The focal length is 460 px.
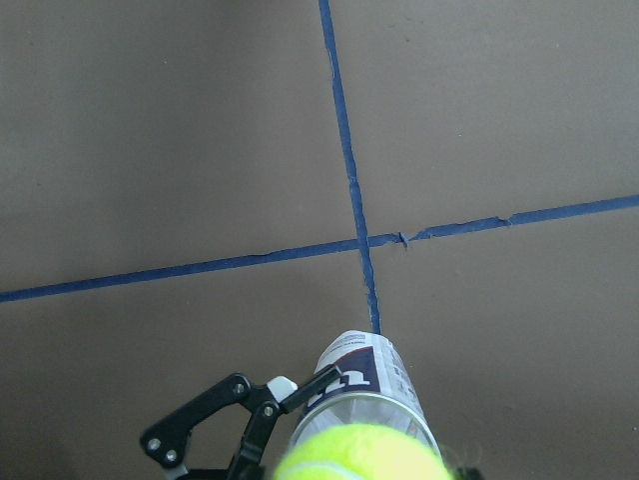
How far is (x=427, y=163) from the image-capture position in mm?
430

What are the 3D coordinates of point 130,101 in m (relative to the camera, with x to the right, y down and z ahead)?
(-0.192, -0.138, 0.465)

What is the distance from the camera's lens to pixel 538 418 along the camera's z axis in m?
0.406

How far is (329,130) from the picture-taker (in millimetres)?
442

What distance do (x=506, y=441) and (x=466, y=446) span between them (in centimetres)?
3.5

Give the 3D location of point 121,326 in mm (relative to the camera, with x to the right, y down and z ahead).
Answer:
(-195, 86, 452)

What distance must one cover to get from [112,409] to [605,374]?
0.456m

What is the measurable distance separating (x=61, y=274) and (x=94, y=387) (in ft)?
0.382

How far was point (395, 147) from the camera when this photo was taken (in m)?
0.434

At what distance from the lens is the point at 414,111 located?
0.434 metres

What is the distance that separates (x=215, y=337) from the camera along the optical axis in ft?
1.447

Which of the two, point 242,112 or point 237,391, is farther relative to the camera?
point 242,112

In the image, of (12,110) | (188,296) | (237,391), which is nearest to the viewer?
(237,391)

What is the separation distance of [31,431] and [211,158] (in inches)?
12.73

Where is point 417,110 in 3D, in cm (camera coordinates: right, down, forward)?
(9.1, -12.0, 43.4)

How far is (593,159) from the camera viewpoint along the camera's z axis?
415 mm

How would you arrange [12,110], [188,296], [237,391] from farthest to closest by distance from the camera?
[12,110] → [188,296] → [237,391]

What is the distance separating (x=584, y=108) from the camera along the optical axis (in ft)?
1.372

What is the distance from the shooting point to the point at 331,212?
437mm

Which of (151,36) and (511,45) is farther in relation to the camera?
(151,36)

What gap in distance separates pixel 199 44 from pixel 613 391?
50.2 cm

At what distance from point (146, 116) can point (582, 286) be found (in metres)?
0.442
